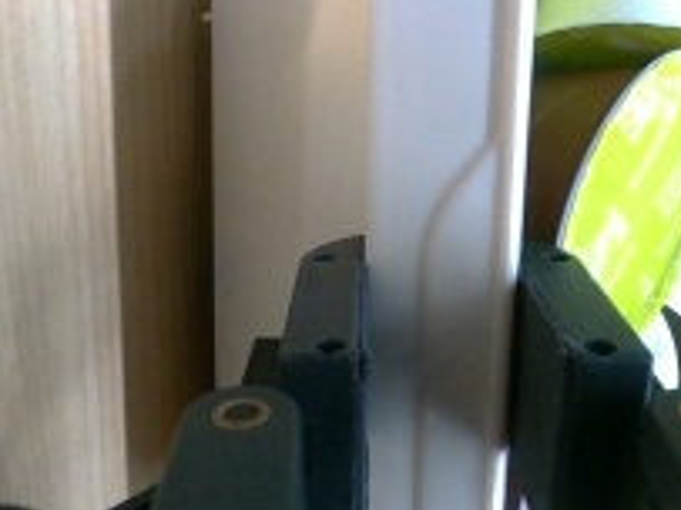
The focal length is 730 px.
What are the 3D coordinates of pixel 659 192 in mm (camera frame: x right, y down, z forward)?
(46, -9, 104)

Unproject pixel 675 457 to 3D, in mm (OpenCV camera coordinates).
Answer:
(28, 17, 61)

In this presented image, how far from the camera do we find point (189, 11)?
136mm

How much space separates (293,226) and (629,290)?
1.99 inches

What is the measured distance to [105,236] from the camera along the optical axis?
114 millimetres

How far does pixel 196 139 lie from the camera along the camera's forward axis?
0.14 meters

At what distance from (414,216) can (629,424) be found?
29 mm

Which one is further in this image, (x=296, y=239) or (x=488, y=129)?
(x=296, y=239)

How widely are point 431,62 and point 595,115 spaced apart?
3.2 cm

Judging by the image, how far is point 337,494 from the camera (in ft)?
0.23

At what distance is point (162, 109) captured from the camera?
0.407 feet

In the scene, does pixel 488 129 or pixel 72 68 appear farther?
pixel 72 68

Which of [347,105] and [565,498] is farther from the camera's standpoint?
[347,105]

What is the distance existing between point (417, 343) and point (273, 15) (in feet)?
0.17

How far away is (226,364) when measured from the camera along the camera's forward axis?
136mm

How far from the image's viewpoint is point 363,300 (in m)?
0.08

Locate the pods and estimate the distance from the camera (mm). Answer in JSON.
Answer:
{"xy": [642, 186], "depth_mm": 101}

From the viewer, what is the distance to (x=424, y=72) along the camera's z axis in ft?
0.24
